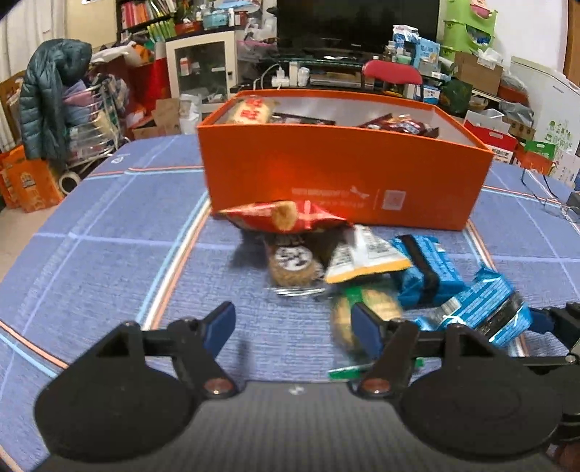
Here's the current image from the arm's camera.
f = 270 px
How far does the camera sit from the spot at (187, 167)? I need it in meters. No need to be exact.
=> 0.38 m.
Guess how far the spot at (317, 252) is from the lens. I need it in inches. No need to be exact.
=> I'd say 8 in.
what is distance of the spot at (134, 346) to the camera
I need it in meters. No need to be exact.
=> It's about 0.07 m away.
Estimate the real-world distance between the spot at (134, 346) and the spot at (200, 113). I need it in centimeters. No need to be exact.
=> 163 cm
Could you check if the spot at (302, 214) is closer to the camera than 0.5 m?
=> yes
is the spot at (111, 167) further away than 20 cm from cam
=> yes
